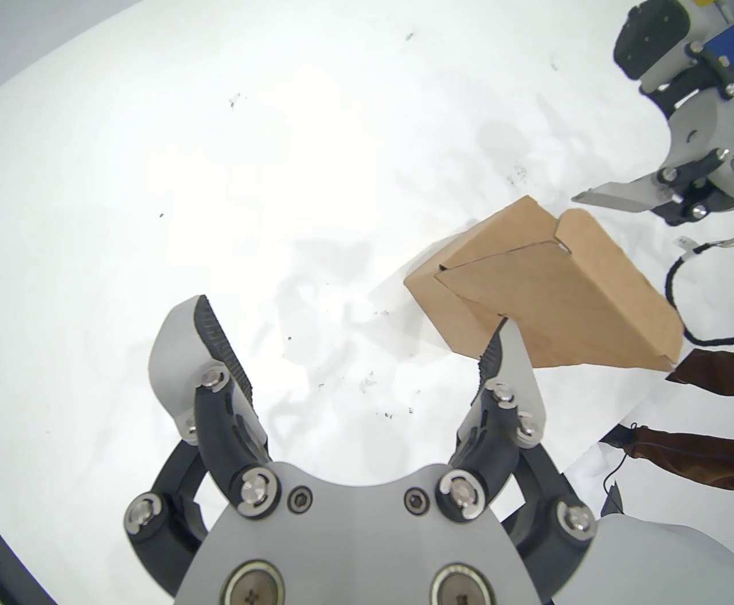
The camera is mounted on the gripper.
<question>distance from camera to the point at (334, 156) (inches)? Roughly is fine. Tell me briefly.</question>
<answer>Around 9 inches.</answer>
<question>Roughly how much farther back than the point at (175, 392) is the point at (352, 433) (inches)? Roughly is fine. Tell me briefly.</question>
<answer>Depth difference is 7 inches.</answer>
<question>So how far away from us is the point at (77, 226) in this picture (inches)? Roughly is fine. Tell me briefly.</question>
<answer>The depth is 8 inches.</answer>
